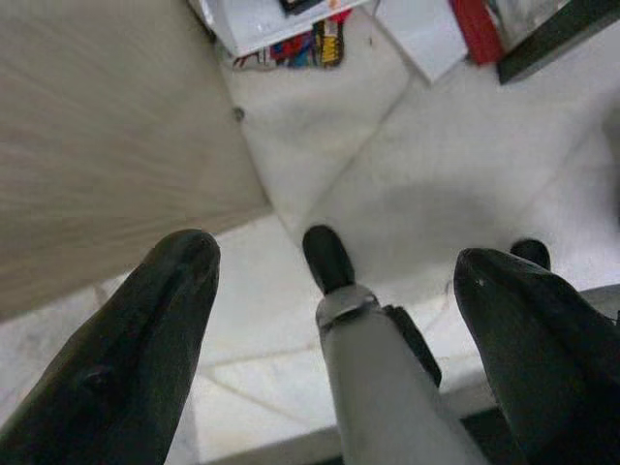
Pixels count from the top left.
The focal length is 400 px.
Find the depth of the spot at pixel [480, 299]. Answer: Around 9.1 cm
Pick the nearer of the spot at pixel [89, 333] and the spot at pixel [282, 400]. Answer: The spot at pixel [89, 333]
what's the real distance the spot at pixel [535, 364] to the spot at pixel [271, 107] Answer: Around 62.2 cm
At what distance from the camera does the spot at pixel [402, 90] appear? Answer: Around 63.5 cm
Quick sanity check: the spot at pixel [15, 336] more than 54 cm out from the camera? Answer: Yep
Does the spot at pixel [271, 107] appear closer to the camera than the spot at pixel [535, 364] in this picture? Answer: Nope
